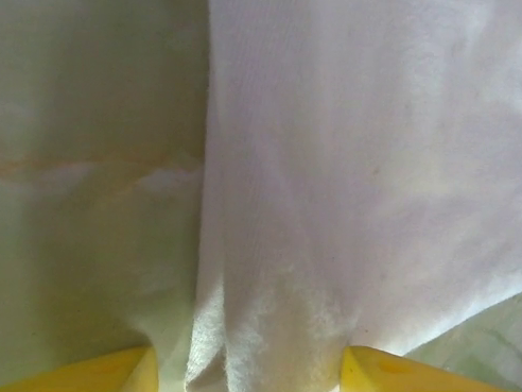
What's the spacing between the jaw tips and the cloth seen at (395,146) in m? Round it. About 0.06 m
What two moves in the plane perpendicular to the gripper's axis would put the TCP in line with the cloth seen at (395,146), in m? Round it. Right: 0.03 m, then up: 0.04 m
